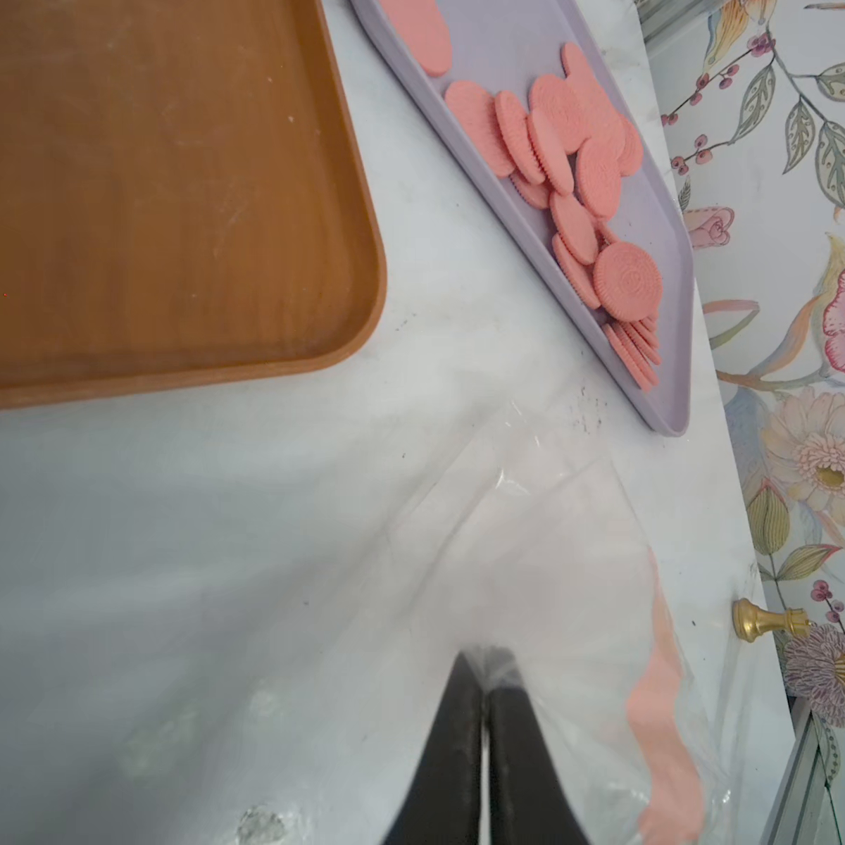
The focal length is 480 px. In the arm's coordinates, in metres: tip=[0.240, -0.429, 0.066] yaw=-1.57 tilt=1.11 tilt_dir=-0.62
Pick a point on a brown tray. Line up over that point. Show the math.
Brown tray: at (97, 221)
Going straight down, the gripper lands at: (343, 659)
Offset right in the image ≈ -0.073 m
Offset up in the image ≈ 0.086 m
Image right, in the arm's axes = (cos(yaw), sin(yaw)) = (cos(-1.57), sin(-1.57)) = (0.001, -1.000)
Image up, in the arm's axes = (-sin(yaw), cos(yaw)) = (1.000, 0.001)
Move = offset right × image right + offset up × image up = -0.073 × (0.001, -1.000) + 0.086 × (1.000, 0.001) = (0.086, 0.073) m
New position = tip + move = (0.240, -0.429) + (0.086, 0.073) = (0.326, -0.356) m
Distance to move = √(0.086² + 0.073²) = 0.113 m
Lined up already (within 0.02 m)? 0.113 ≥ 0.02, so no
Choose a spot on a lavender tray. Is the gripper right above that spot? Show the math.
Lavender tray: at (510, 36)
Going straight down, the gripper lands at: (343, 659)
Offset right in the image ≈ 0.068 m
Offset up in the image ≈ 0.292 m
Image right, in the arm's axes = (cos(yaw), sin(yaw)) = (cos(-1.57), sin(-1.57)) = (0.001, -1.000)
Image up, in the arm's axes = (-sin(yaw), cos(yaw)) = (1.000, 0.001)
Move = offset right × image right + offset up × image up = 0.068 × (0.001, -1.000) + 0.292 × (1.000, 0.001) = (0.292, -0.068) m
New position = tip + move = (0.240, -0.429) + (0.292, -0.068) = (0.532, -0.497) m
Distance to move = √(0.292² + (-0.068)²) = 0.300 m
Lined up (within 0.02 m)? 0.300 ≥ 0.02, so no
